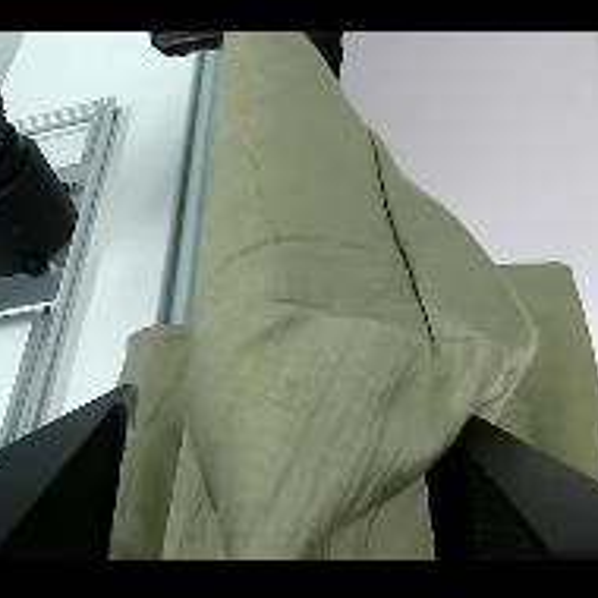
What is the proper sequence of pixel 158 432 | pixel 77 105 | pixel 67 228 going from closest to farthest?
pixel 158 432 → pixel 67 228 → pixel 77 105

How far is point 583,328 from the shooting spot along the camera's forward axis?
1.394 feet

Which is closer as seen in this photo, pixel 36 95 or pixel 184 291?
pixel 184 291

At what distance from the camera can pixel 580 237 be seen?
0.476 metres

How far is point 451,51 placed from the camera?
2.189 ft

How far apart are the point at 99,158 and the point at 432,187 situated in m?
0.325

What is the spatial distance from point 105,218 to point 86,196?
0.084ft

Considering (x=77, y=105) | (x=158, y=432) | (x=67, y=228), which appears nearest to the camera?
(x=158, y=432)

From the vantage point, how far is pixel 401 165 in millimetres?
578

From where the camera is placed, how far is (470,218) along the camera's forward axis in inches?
20.29

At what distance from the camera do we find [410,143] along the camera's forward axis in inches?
23.43

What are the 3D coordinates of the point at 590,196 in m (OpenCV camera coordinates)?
(0.195, -0.068, 0.498)

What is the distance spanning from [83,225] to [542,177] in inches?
14.65

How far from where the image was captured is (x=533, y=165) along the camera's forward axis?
53.4cm

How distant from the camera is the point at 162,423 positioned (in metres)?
0.465

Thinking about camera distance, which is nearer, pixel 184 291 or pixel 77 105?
pixel 184 291

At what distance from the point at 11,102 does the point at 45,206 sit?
34.9 cm

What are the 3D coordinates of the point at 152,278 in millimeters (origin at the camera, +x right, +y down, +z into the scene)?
(-117, -16, 573)

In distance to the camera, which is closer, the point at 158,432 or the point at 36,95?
the point at 158,432

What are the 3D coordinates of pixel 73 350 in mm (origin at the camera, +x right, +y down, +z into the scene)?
(-170, 39, 538)

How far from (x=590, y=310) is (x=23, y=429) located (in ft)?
1.210

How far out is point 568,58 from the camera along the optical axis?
1.998ft

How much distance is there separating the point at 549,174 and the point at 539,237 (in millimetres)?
63
